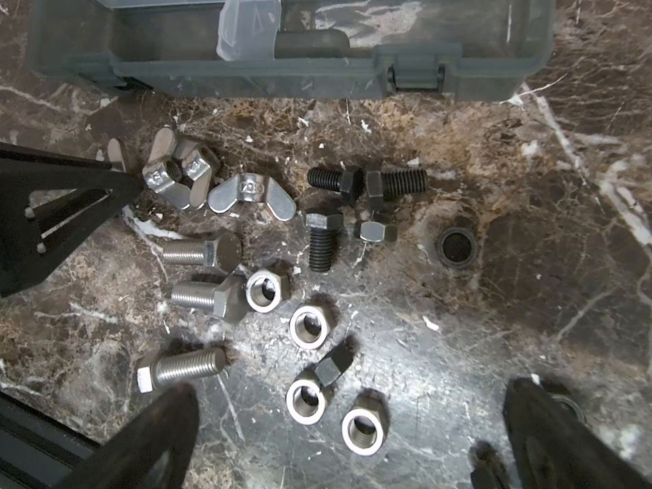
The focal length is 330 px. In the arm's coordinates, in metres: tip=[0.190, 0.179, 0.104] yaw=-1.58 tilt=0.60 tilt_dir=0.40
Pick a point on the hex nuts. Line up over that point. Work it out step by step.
Hex nuts: at (310, 325)
Where the gripper would land: (397, 321)
Offset right in the picture ≈ -0.054 m
Offset up in the picture ≈ -0.005 m
Picture right, in the arm's axes = (cos(yaw), sin(yaw)) = (cos(-1.58), sin(-1.58)) = (-0.009, -1.000)
Picture up, in the arm's axes = (-sin(yaw), cos(yaw)) = (1.000, -0.009)
Move = offset right * picture right + offset up * picture up = -0.054 * (-0.009, -1.000) + (-0.005) * (1.000, -0.009) = (-0.005, 0.054) m
Target = tip + move = (0.190, 0.179) + (-0.005, 0.054) = (0.185, 0.233) m
Distance to move = sqrt((-0.005)^2 + 0.054^2) = 0.054 m
Lined up before the move (within 0.02 m)? 0.054 >= 0.02, so no
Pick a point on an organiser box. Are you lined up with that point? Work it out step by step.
Organiser box: at (291, 76)
Where the gripper would land: (397, 321)
Offset right in the picture ≈ -0.046 m
Offset up in the picture ≈ 0.120 m
Picture right, in the arm's axes = (cos(yaw), sin(yaw)) = (cos(-1.58), sin(-1.58)) = (-0.009, -1.000)
Picture up, in the arm's axes = (-sin(yaw), cos(yaw)) = (1.000, -0.009)
Move = offset right * picture right + offset up * picture up = -0.046 * (-0.009, -1.000) + 0.120 * (1.000, -0.009) = (0.120, 0.045) m
Target = tip + move = (0.190, 0.179) + (0.120, 0.045) = (0.310, 0.224) m
Distance to move = sqrt(0.120^2 + 0.045^2) = 0.128 m
Lined up (within 0.02 m)? 0.128 >= 0.02, so no
